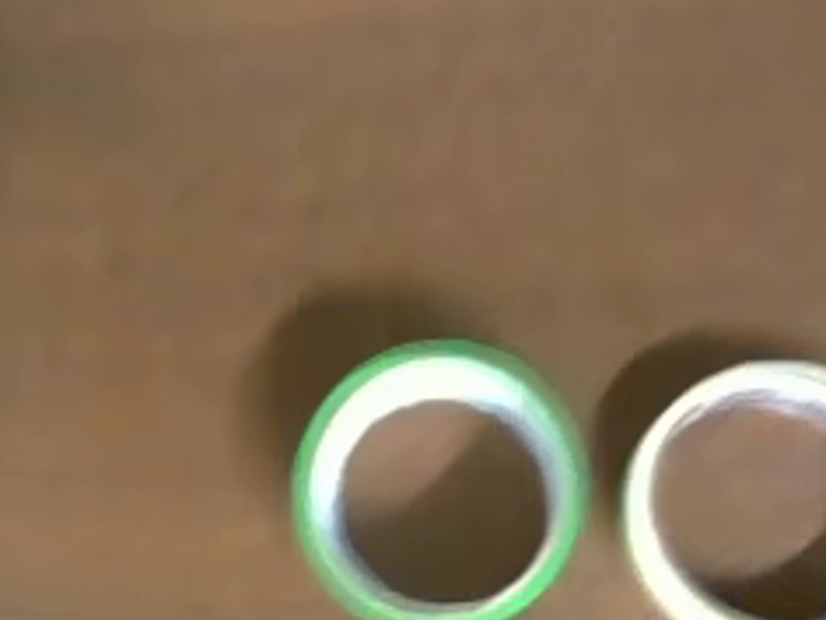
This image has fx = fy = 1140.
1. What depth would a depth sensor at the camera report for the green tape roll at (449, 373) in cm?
The green tape roll at (449, 373) has a depth from the camera of 36.7 cm.
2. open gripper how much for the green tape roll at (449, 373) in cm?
From the image, the width of the green tape roll at (449, 373) is estimated at 9.1 cm.
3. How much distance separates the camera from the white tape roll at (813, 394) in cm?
From where the picture was taken, the white tape roll at (813, 394) is about 36.7 cm away.
